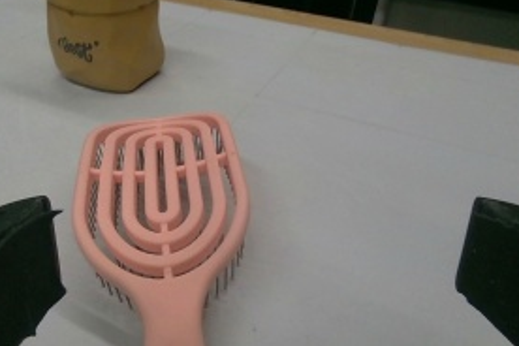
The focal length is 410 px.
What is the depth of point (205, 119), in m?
0.218
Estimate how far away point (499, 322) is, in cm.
8.1
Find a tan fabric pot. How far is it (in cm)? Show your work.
Pixel: (102, 27)
Edges: (49, 32), (158, 32)
Size in the image = 158 - 49 = 109 px
True size ≈ 7.6 cm
Distance = focal length · true size / size in the image = 410 · 7.6 / 109 = 28.6 cm
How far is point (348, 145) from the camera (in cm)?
25.7
